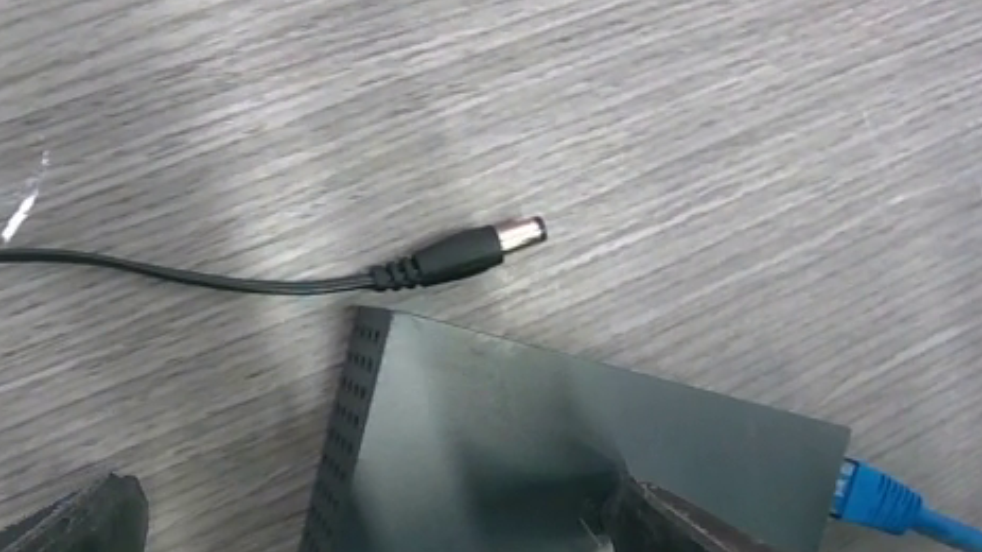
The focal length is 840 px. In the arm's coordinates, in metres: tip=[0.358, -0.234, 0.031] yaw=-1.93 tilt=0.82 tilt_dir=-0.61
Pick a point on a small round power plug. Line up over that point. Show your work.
Small round power plug: pixel (459, 253)
Where the gripper would land: (377, 497)
Offset right in the picture ≈ 0.017 m
Offset up in the picture ≈ 0.044 m
Picture right, in the arm's axes = (cos(yaw), sin(yaw)) = (cos(-1.93), sin(-1.93)) = (-0.352, -0.936)
Picture up, in the arm's axes = (-sin(yaw), cos(yaw)) = (0.936, -0.352)
Move = offset right · picture right + offset up · picture up = 0.017 · (-0.352, -0.936) + 0.044 · (0.936, -0.352) = (0.035, -0.031) m
Target = tip + move = (0.358, -0.234) + (0.035, -0.031) = (0.393, -0.265) m
Length of the move = √(0.035² + (-0.031)²) = 0.047 m
Already lined up (within 0.02 m)? 0.047 ≥ 0.02, so no
